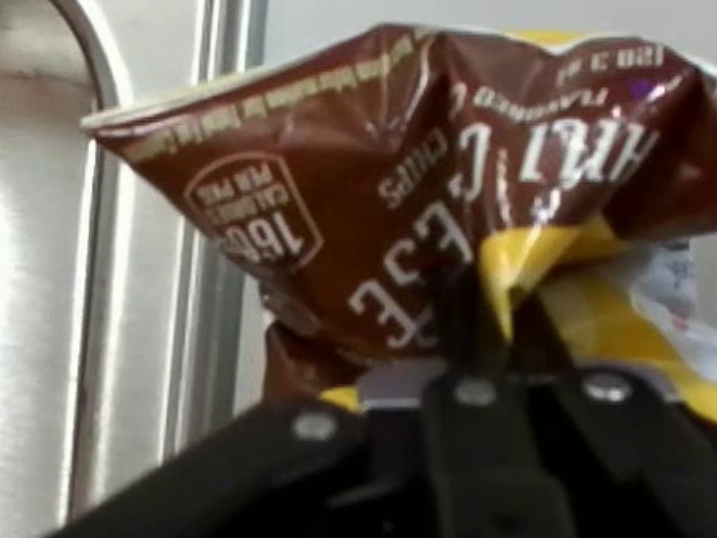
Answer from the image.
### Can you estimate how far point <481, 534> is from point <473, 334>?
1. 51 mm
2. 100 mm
1

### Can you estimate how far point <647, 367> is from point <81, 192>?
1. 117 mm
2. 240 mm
2

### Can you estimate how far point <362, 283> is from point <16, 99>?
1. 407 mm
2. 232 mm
2

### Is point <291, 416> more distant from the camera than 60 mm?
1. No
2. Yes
2

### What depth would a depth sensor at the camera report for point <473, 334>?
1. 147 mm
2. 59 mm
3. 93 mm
1

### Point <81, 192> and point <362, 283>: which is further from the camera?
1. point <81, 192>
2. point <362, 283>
1

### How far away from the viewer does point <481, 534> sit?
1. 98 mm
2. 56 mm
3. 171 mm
1

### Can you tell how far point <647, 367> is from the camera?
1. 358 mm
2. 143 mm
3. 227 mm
2

